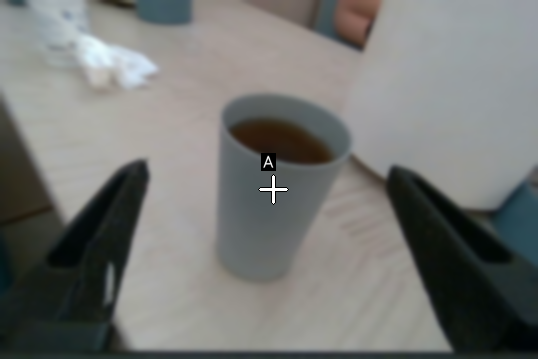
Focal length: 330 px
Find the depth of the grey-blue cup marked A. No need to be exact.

18 cm

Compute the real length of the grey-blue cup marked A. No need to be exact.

13 cm

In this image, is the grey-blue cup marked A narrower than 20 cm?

yes

